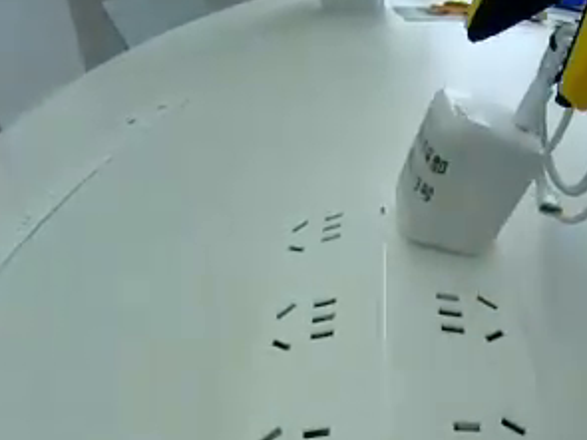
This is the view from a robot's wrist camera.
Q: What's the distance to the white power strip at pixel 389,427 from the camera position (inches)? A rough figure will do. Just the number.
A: 4
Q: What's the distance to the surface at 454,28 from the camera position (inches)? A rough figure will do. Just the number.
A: 22
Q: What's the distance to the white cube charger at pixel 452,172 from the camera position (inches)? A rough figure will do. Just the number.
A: 5
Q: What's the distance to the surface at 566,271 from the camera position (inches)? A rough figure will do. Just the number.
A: 6
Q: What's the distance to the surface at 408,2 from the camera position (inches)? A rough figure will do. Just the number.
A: 31
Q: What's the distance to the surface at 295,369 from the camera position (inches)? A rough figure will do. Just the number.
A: 5
